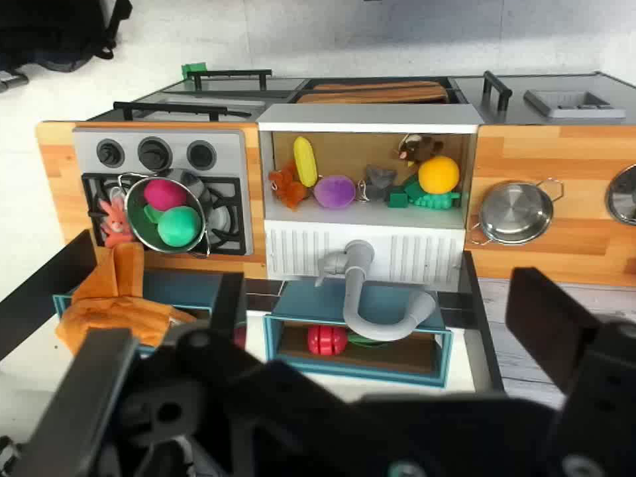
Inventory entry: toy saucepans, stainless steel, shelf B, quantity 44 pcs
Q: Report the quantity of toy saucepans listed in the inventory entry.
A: 44 pcs
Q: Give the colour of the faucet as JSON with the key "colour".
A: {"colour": "grey"}
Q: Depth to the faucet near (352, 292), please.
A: around 28.4 inches
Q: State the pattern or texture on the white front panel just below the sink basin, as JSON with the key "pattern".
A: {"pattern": "vertical ridges"}
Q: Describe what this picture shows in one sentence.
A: A toy kitchen seen from above, with a stove, a sink holding toy food and small toy animals, metal pots and open drawers, with dark gripper parts in the foreground.
